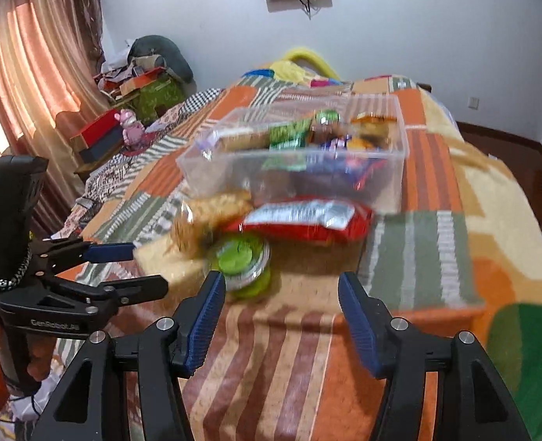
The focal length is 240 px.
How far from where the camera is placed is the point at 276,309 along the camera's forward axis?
16.5 centimetres

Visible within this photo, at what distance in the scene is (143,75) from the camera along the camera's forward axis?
4.221 feet

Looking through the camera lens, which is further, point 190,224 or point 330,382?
point 190,224

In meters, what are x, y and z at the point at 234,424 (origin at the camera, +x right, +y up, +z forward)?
(-0.024, -0.124, 0.107)

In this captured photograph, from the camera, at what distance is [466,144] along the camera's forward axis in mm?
253

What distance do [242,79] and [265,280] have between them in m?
0.823

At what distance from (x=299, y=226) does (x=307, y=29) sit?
1.559m

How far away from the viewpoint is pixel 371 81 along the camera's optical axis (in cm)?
61.3

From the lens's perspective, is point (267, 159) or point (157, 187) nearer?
point (267, 159)

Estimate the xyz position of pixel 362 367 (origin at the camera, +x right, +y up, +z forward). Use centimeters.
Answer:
(5.5, -9.0, 12.0)

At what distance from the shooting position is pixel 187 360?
0.064 meters

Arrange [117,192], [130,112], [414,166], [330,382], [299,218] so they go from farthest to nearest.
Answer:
1. [130,112]
2. [117,192]
3. [414,166]
4. [299,218]
5. [330,382]

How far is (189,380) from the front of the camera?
0.461 feet

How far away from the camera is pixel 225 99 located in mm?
718

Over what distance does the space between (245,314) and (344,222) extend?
0.093 m

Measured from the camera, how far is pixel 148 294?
0.143 metres

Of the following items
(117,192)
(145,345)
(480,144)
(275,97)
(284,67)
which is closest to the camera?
(145,345)

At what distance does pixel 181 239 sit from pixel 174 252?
0.061 ft

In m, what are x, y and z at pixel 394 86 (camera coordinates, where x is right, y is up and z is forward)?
(0.355, 0.389, 0.556)

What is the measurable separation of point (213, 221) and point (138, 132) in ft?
3.691

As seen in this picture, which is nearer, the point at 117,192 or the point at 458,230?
the point at 458,230

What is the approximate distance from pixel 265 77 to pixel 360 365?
0.876 meters

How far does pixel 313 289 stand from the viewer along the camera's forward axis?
0.175 meters
